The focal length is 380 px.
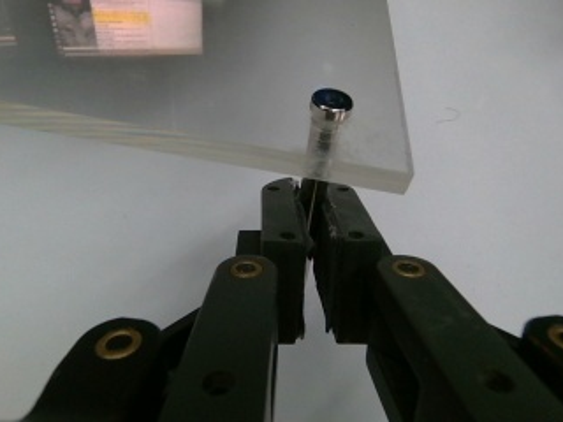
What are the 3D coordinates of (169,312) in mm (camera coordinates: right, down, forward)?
(-35, 31, 118)

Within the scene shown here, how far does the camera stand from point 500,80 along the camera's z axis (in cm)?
19.5

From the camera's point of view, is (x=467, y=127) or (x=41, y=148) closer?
(x=41, y=148)

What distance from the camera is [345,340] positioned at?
82 millimetres

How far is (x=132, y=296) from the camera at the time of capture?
119mm

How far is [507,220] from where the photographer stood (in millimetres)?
149

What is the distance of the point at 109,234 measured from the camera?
0.129 metres

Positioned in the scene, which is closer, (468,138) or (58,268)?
(58,268)

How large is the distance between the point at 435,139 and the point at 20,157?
0.168 m

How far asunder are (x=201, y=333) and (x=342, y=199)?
0.052 metres

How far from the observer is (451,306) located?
63mm

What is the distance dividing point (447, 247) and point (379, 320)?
7.7 cm

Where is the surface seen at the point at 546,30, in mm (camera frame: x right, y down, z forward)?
(156, -106, 224)

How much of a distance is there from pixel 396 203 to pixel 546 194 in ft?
0.218

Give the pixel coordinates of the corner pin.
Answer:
(328, 123)

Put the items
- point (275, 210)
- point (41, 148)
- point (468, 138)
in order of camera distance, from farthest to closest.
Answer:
point (468, 138)
point (41, 148)
point (275, 210)

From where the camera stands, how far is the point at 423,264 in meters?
0.075

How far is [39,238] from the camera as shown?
12.6cm
